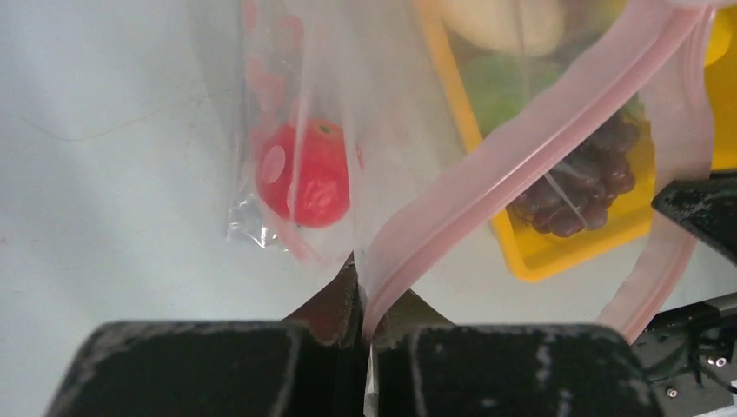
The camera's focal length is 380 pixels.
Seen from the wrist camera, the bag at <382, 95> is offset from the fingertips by 0.012 m right.
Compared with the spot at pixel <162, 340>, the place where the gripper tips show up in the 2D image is higher.
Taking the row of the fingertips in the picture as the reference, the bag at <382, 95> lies above it.
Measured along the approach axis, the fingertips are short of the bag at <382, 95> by 0.194 m.
